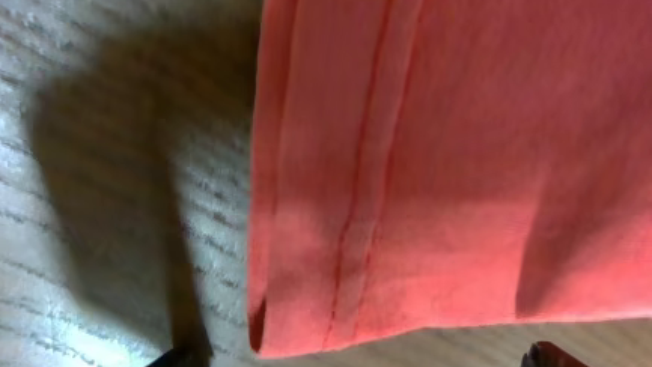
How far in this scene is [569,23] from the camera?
0.259 feet

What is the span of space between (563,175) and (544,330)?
0.141 feet

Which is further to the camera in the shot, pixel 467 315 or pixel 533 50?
pixel 467 315

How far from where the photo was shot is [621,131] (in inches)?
3.55

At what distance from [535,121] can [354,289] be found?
0.046 m

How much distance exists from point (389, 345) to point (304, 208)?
0.042 m

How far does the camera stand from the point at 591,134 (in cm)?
8.9

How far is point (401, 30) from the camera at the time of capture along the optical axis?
7.5 centimetres

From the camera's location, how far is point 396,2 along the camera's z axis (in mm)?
73

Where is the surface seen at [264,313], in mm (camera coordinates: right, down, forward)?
(-12, 25, 93)

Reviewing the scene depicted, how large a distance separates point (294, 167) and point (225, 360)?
0.045 m

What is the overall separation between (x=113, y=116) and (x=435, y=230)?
5.8 centimetres

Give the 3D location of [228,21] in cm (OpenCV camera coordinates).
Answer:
(-1.4, -2.3, 7.1)

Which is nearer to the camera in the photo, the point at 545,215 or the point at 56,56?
the point at 56,56

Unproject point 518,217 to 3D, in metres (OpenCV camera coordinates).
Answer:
(0.038, 0.007, 0.094)

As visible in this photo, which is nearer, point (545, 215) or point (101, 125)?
point (101, 125)

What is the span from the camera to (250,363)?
0.102m

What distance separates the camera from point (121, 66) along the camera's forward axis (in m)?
0.072

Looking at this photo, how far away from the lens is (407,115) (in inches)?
3.20

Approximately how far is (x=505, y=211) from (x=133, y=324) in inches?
2.89

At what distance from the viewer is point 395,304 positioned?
97 millimetres
